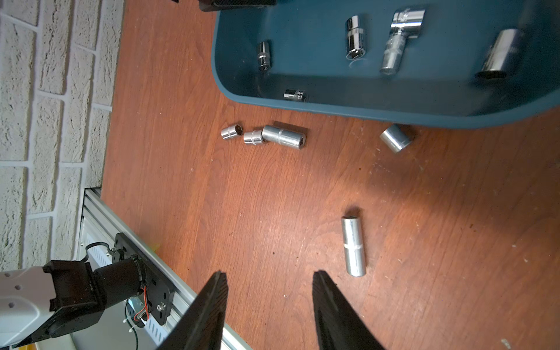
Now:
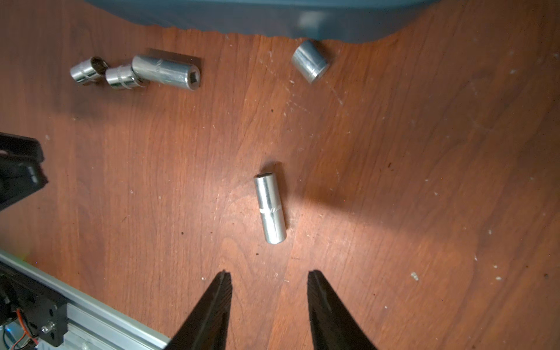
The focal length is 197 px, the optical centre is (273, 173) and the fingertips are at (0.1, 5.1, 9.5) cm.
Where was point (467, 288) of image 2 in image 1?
out of view
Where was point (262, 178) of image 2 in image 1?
[349, 219]
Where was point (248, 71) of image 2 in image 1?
[342, 139]
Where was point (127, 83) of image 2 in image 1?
[255, 142]
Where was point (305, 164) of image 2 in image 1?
[386, 213]
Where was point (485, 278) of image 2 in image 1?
out of view
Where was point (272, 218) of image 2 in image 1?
[355, 254]
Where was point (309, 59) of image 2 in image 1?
[395, 137]
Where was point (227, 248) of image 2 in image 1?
[309, 273]
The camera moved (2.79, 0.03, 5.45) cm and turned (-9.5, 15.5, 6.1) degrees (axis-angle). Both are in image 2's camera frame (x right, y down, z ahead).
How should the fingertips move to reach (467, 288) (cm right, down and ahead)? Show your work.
Match in image 1: out of view, so can't triangulate
Estimated depth ≈ 13.2 cm
Right of the camera ≈ 13.1 cm
Down from the camera ≈ 7.3 cm
Offset = (right, down, depth) − fingertips = (13.1, 7.3, 13.2) − (0.1, 5.1, 9.5) = (13.0, 2.2, 3.7) cm
Between the fingers? no
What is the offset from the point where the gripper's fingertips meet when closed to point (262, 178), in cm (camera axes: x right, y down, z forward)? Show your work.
Match in image 1: (349, 219)
Lens distortion: small
With the camera's turn undone = (349, 219) rotated by (9.5, -15.5, -6.1) degrees = (294, 179)
Parallax in x = 294 − 262 = 32 px
Pixels from centre = 294 − 273 = 21 px
Depth = (focal length × move right − pixels from centre × move ahead) ÷ parallax = (197 × 2.79 − 21 × 5.45) ÷ 32 = (549.63 − 114.45) ÷ 32 = 435.18 ÷ 32 = 13.6 cm
Right of the camera = (x − centre x) × depth ÷ focal length = (262 − 273) × 13.6 ÷ 197 = -0.8 cm
Down from the camera = (y − centre y) × depth ÷ focal length = (178 − 173) × 13.6 ÷ 197 = 0.3 cm
Offset = (right, down, depth) − fingertips = (-0.8, 0.3, 13.6) − (0.1, 5.1, 9.5) = (-0.9, -4.8, 4.1) cm
Between the fingers? no
